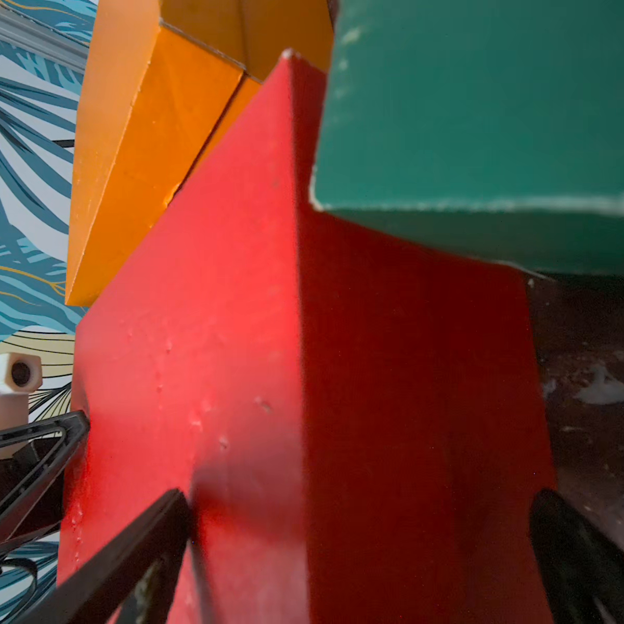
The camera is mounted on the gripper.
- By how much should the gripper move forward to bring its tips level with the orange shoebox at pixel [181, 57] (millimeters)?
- Something like 133 mm.
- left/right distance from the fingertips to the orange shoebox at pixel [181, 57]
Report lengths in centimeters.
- Roughly 8.5 cm left.
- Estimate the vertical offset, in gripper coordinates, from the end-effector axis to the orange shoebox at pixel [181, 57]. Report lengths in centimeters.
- Shift 11.2 cm up.
